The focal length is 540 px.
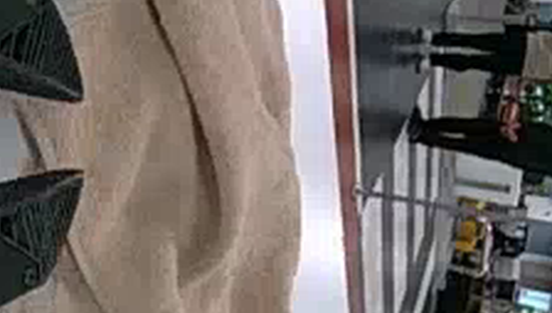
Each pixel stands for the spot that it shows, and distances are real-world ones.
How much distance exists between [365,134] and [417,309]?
4310 mm

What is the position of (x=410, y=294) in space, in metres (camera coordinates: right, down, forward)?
(1.652, 1.701, 6.691)

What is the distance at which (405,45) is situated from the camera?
15.434 ft

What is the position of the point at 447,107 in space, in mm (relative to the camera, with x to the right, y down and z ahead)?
(2319, -674, 7275)

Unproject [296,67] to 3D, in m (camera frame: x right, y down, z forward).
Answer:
(0.020, -0.088, 0.525)

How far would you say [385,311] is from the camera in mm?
5395

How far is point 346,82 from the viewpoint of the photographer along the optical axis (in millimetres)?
3299

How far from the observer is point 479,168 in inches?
296.71

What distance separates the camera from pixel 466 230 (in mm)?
9072

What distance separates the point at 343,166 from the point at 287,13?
3032 millimetres

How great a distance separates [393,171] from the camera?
487.4 cm

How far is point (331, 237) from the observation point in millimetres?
693

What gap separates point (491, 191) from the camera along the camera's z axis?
293.35 inches

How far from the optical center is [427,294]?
26.184 ft

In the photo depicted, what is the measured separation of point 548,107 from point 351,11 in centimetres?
1055.2
